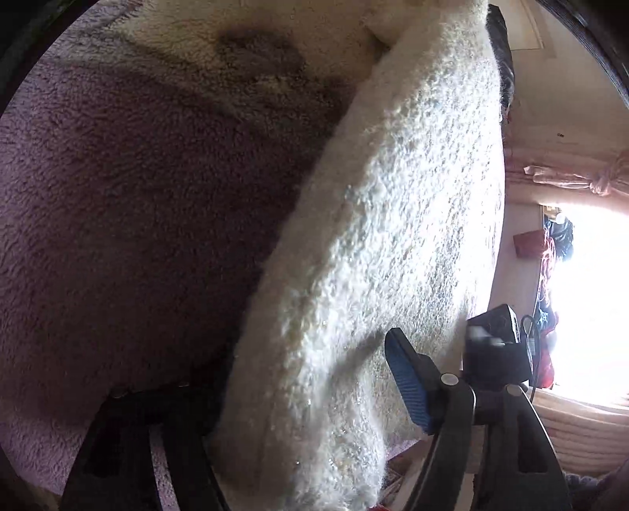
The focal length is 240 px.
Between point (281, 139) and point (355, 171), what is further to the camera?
point (281, 139)

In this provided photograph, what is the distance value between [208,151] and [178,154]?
0.015 m

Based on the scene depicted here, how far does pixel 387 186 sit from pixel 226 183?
0.072 metres

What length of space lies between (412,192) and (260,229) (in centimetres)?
7.6

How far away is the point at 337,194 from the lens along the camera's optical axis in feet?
0.263

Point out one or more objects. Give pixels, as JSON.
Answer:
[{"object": "purple fleece blanket", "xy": [137, 204]}, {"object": "thick cream fuzzy garment", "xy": [385, 236]}]

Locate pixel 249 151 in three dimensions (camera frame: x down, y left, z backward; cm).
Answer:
(-5.8, 3.2, -10.8)

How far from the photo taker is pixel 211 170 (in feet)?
0.326

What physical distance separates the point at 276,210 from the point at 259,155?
0.101ft

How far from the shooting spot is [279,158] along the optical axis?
0.120m

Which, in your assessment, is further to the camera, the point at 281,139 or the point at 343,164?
the point at 281,139

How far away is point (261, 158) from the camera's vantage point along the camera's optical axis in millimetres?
114

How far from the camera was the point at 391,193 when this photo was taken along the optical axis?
3.47 inches

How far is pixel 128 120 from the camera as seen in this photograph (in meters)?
0.067

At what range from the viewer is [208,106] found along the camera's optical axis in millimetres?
89

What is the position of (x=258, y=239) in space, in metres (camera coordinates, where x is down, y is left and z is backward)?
(-0.015, 0.028, -0.123)

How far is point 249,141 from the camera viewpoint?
107mm
